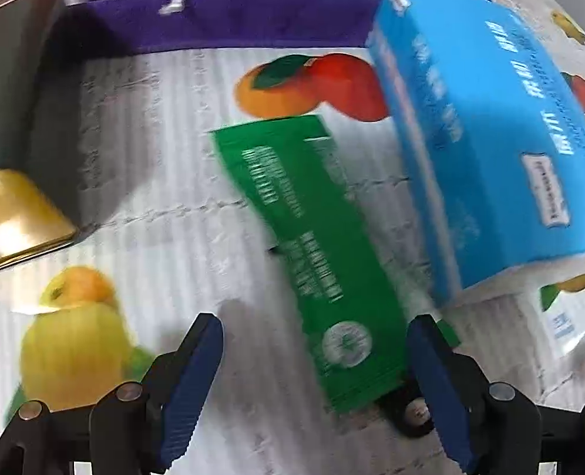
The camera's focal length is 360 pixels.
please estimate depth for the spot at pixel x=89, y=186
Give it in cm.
14.3 centimetres
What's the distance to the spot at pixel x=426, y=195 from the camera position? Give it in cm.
14.3 centimetres
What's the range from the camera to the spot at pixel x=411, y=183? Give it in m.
0.158 metres
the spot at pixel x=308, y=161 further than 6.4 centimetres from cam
yep
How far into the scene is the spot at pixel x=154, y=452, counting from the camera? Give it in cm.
6.1 centimetres
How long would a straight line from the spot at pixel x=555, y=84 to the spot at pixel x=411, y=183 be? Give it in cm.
8.8 centimetres
